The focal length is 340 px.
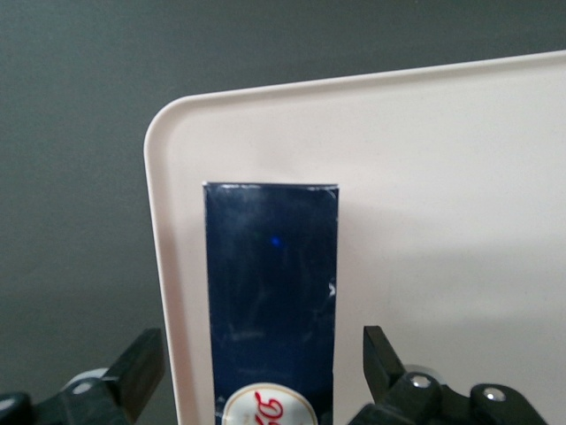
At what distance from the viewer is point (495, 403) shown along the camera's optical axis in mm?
90

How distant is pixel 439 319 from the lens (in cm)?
21.0

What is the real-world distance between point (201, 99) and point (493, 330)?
0.226 m

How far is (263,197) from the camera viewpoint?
5.68 inches

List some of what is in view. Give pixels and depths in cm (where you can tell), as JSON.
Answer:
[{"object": "tray", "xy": [442, 177]}, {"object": "box", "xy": [271, 283], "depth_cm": 14.8}]

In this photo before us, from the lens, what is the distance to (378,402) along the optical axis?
0.115 m

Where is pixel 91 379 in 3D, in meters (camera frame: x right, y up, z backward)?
(-0.063, -0.052, -0.110)

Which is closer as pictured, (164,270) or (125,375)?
(125,375)

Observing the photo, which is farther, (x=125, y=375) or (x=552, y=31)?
(x=552, y=31)

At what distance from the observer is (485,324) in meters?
0.209

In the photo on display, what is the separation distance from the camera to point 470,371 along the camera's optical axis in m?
0.211

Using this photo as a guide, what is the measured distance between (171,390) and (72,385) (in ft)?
0.416

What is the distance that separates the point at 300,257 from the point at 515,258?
5.77 inches

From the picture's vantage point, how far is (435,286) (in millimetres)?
209

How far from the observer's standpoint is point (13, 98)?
0.681 feet

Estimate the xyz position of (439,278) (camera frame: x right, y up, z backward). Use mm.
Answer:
(94, -37, -209)

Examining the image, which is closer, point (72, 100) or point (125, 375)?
point (125, 375)

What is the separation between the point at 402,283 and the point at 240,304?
4.30 inches
